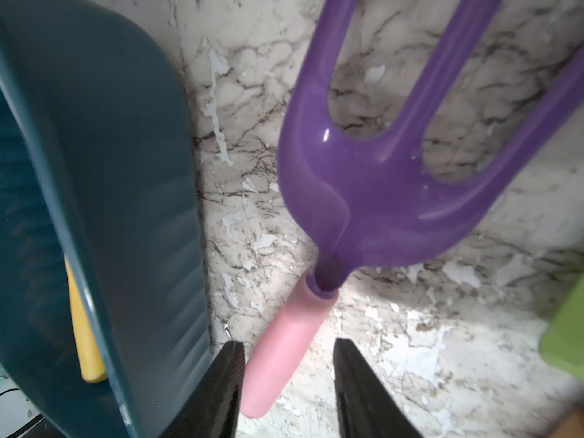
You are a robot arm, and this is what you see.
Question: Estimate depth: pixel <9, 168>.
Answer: Maybe 15cm.

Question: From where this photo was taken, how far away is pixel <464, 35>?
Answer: Estimated at 7cm.

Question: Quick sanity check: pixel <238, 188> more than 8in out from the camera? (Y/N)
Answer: N

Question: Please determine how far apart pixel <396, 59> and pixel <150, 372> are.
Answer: Best guess: 15cm.

